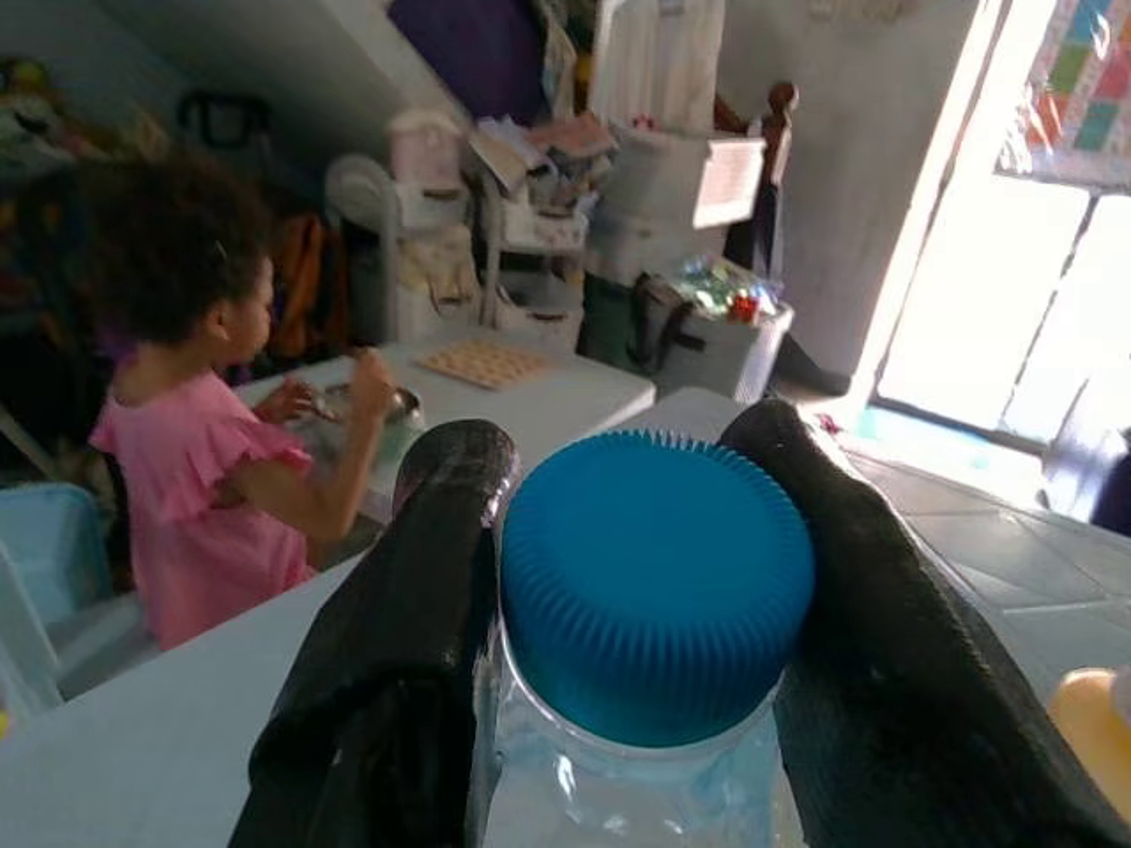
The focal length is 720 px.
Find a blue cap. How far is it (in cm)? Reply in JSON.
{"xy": [658, 555], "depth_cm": 6.6}
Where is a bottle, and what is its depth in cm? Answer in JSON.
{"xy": [649, 628], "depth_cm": 6.1}
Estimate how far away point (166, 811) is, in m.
0.24
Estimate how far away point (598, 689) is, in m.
0.06
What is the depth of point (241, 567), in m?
0.86
